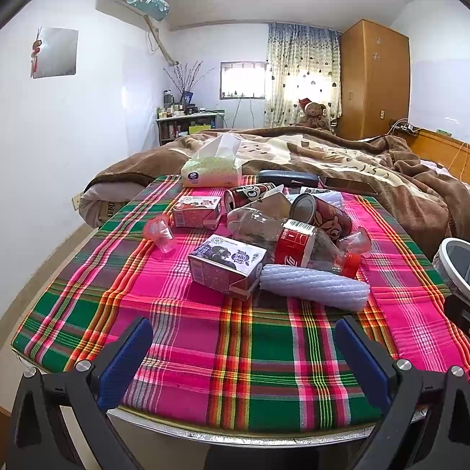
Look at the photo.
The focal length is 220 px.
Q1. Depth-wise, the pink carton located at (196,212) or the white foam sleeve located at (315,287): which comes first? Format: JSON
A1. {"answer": "white foam sleeve"}

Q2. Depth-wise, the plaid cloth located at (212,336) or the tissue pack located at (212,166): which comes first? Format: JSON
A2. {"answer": "plaid cloth"}

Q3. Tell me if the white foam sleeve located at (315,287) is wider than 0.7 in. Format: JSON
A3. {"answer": true}

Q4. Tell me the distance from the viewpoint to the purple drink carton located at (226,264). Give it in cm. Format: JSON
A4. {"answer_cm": 21.8}

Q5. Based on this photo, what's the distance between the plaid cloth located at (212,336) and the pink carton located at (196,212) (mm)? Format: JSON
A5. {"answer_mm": 201}

